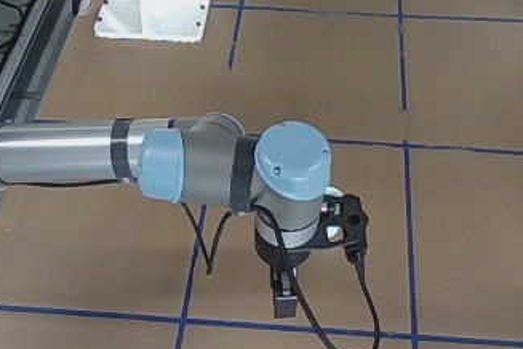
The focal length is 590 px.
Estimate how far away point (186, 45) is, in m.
1.405
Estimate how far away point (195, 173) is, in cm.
58.7
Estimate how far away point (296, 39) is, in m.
1.418
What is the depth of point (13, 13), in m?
2.494
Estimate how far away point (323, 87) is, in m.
1.333
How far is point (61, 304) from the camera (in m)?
1.040
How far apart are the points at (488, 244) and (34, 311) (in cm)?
83.0
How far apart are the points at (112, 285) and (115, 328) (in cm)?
8.1
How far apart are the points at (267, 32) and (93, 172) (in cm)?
80.4
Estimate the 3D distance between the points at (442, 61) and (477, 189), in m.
0.353
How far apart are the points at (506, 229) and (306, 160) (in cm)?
69.5
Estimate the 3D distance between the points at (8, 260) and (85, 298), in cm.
17.3
